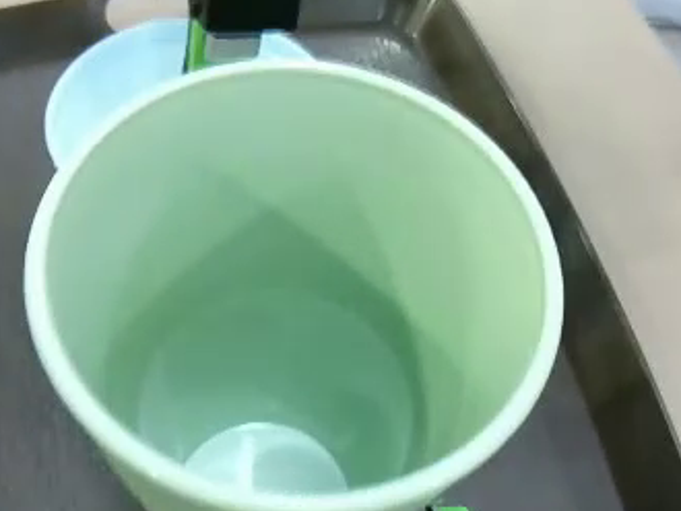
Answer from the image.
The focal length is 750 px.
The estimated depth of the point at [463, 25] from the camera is 38.6 centimeters.
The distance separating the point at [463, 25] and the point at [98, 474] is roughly 28.7 centimeters.
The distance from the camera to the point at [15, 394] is 26.1 centimeters.
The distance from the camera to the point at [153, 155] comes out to 13.0 centimeters.
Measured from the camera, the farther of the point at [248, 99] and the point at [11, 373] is the point at [11, 373].
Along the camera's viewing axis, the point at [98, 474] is 24.8 centimeters out.
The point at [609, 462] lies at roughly 27.9 centimeters from the camera.
